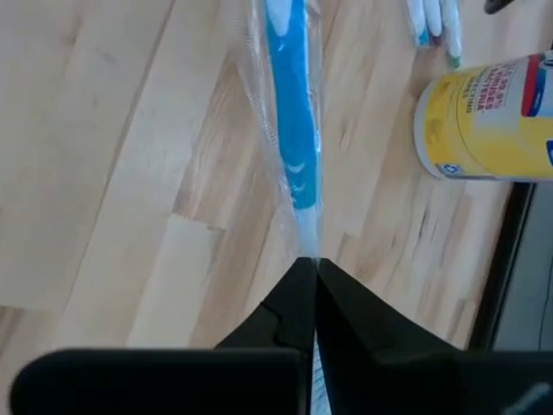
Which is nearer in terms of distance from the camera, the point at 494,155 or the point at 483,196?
the point at 494,155

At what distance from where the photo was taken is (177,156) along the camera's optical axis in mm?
258

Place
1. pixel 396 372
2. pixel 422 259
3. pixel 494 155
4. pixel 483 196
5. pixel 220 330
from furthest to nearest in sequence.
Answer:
pixel 483 196 → pixel 422 259 → pixel 494 155 → pixel 220 330 → pixel 396 372

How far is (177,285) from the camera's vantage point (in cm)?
26.7

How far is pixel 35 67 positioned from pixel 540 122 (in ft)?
1.09

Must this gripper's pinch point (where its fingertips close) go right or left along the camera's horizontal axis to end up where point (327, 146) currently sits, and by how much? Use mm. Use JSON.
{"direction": "right", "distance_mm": 33}

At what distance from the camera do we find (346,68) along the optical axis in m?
0.32

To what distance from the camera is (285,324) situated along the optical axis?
0.07m

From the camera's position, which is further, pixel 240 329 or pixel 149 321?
pixel 149 321

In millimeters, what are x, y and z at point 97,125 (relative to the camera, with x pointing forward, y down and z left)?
(231, -51, 110)

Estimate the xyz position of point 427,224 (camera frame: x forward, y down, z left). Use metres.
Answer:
(0.399, 0.018, -0.162)

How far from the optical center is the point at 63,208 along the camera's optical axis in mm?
226

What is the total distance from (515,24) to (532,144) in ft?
0.84

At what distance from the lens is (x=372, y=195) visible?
1.161ft

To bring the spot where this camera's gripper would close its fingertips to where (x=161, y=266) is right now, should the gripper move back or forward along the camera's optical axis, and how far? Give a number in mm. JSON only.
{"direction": "forward", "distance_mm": 151}

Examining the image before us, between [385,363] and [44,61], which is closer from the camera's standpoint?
[385,363]

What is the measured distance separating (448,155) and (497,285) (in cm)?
21.5

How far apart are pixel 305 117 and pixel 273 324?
58mm

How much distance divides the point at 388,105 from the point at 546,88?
124mm

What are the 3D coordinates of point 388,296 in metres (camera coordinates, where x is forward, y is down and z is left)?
(0.379, 0.091, -0.114)

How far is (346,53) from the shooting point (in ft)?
1.06

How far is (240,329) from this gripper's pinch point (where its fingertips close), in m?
0.05

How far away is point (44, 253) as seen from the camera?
0.731 ft

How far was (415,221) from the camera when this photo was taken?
0.39 meters

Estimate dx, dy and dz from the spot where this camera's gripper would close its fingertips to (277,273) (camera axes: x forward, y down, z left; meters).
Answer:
(0.199, 0.035, 0.010)

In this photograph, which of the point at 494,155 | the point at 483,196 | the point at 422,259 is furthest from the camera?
the point at 483,196

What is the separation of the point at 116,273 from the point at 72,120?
0.10m
